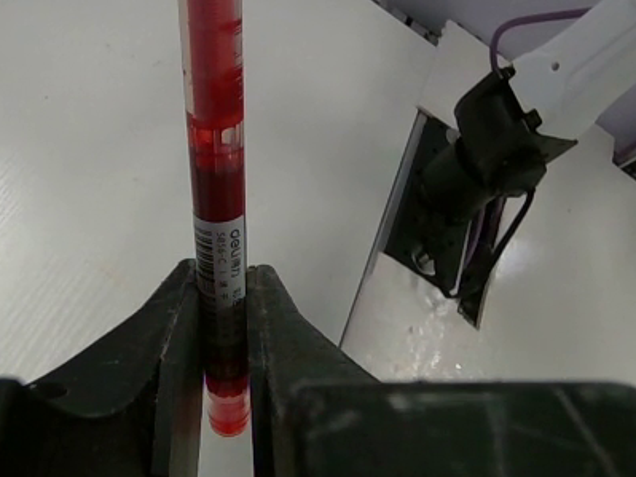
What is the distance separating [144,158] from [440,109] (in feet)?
1.181

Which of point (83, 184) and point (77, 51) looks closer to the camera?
point (83, 184)

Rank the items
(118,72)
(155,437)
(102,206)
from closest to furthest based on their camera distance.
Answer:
(155,437), (102,206), (118,72)

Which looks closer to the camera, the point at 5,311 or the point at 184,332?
the point at 184,332

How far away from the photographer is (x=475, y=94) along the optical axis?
52.5 cm

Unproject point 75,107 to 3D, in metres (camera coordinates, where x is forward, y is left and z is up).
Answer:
(0.458, 0.186, 0.100)

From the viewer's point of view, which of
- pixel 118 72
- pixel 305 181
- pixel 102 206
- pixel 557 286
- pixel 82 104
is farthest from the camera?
pixel 557 286

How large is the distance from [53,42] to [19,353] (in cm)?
25.6

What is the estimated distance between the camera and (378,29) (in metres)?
0.720

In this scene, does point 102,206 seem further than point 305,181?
No

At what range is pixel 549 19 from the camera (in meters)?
0.745

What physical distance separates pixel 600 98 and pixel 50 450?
48.6cm

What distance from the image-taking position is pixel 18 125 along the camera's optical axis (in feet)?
1.395

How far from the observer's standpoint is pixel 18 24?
0.464m

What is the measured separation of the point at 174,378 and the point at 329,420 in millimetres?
60

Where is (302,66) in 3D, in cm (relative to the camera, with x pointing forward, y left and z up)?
(61.9, 1.7, 17.2)

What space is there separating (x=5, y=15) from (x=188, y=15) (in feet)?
1.485

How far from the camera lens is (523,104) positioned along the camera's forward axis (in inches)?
19.28

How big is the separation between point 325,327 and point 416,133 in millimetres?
268

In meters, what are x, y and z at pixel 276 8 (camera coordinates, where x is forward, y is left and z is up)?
(0.642, 0.044, 0.241)

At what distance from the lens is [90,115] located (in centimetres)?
46.1

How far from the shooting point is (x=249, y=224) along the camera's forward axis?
49.3 centimetres

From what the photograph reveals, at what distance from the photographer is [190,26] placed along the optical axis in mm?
97
